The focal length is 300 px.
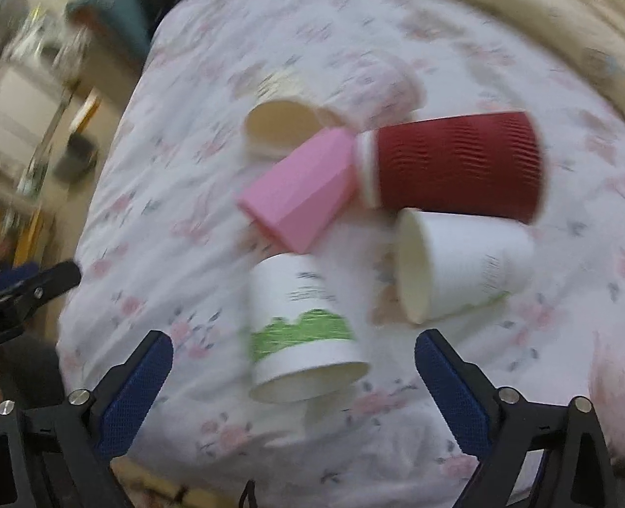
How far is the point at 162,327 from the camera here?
0.24 meters

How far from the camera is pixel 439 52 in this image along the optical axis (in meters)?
0.28

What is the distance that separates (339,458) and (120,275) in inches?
10.43

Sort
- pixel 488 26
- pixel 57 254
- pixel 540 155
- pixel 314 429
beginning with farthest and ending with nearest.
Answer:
pixel 57 254, pixel 488 26, pixel 314 429, pixel 540 155

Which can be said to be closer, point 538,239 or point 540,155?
point 540,155

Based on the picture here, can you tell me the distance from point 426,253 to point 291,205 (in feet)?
0.31

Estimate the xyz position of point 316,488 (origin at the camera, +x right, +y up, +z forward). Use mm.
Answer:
(6, -173, 175)

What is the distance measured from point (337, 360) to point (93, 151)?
1.62 metres

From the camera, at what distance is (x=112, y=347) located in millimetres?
238

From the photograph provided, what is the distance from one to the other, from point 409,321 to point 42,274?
24.1 centimetres

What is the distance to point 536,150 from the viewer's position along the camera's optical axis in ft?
0.47

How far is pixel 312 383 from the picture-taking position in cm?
18.3

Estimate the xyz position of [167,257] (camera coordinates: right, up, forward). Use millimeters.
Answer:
(-140, -4, 270)

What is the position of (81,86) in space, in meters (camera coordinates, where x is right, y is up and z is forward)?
(-0.802, 0.590, 0.710)

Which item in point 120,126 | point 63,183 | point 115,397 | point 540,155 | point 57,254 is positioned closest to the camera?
point 115,397

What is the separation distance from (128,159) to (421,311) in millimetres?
365

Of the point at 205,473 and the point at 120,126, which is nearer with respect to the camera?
the point at 205,473

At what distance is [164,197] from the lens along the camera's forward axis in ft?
0.97

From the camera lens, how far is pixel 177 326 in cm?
24.2

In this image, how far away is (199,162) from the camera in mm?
306

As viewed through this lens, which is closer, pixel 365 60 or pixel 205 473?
pixel 205 473

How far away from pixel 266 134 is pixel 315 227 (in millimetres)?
104

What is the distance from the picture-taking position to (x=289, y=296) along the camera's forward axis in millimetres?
174
